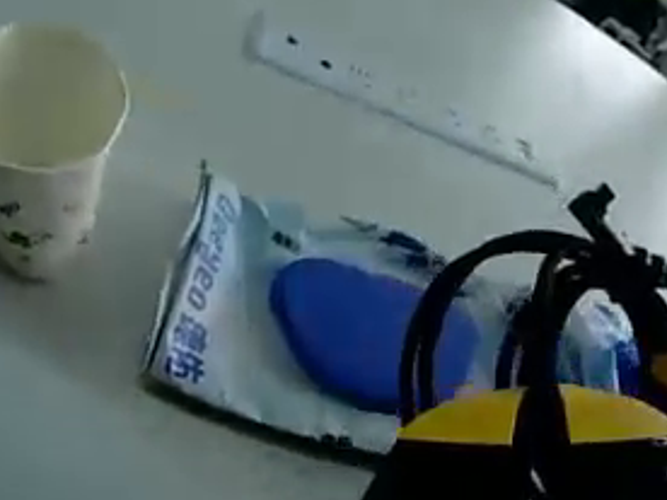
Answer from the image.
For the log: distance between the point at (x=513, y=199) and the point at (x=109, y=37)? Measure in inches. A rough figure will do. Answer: around 12 inches
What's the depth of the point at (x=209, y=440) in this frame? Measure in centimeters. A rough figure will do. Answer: around 19 centimeters
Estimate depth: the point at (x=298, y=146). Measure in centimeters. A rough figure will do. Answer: around 31 centimeters
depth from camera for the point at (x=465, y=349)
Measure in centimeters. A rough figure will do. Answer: around 26 centimeters
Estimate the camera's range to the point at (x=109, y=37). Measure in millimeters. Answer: around 288 millimeters
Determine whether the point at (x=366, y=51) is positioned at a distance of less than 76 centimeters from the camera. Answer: yes
